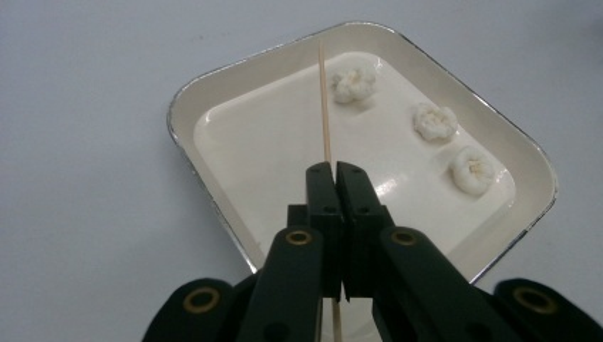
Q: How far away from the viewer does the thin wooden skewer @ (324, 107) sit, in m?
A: About 0.176 metres.
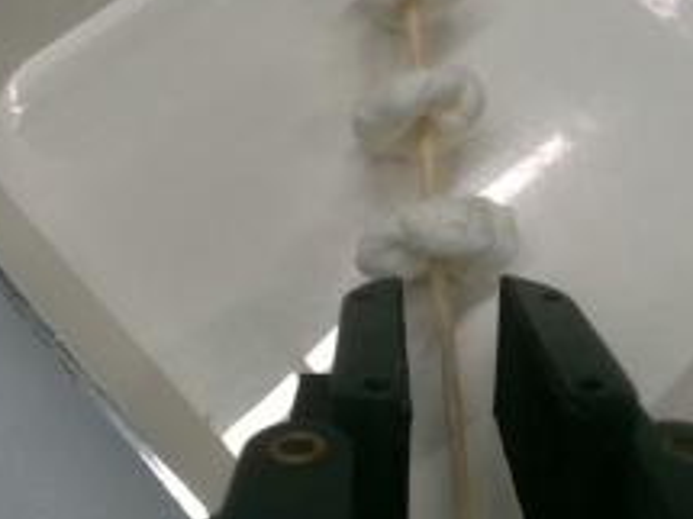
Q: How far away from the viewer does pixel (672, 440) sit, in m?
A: About 0.063 metres.
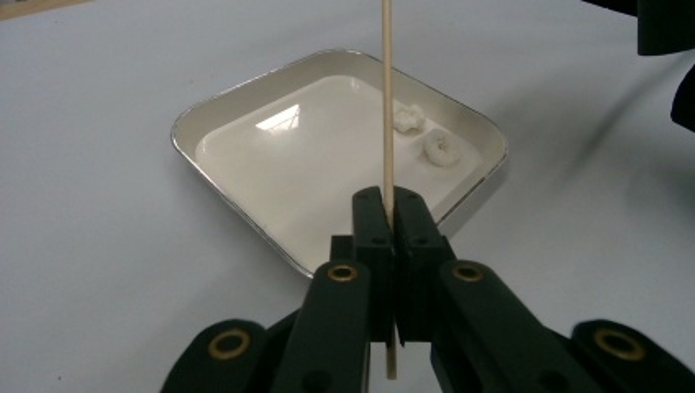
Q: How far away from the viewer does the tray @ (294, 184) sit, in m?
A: About 0.196 metres.
